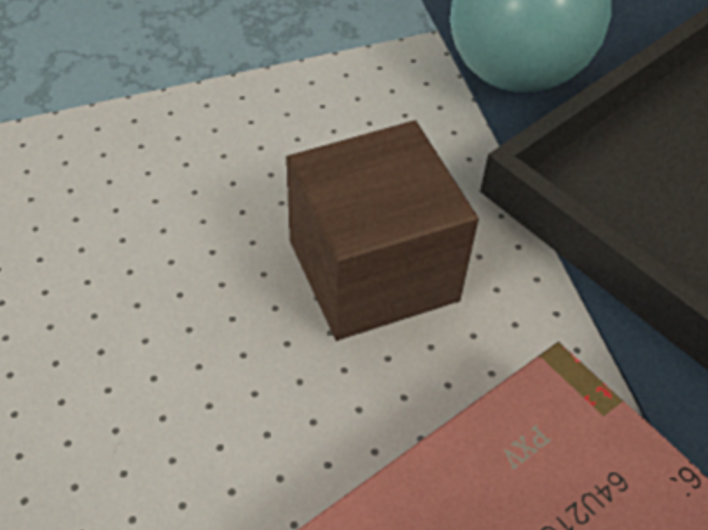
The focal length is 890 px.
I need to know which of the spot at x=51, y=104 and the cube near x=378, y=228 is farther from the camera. the spot at x=51, y=104
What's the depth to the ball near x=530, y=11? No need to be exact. 31 centimetres
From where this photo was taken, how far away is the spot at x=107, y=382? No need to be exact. 27 centimetres
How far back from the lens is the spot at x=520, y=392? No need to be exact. 25 centimetres
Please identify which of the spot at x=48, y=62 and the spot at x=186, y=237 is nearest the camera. the spot at x=186, y=237
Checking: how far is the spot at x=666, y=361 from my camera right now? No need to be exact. 28 centimetres
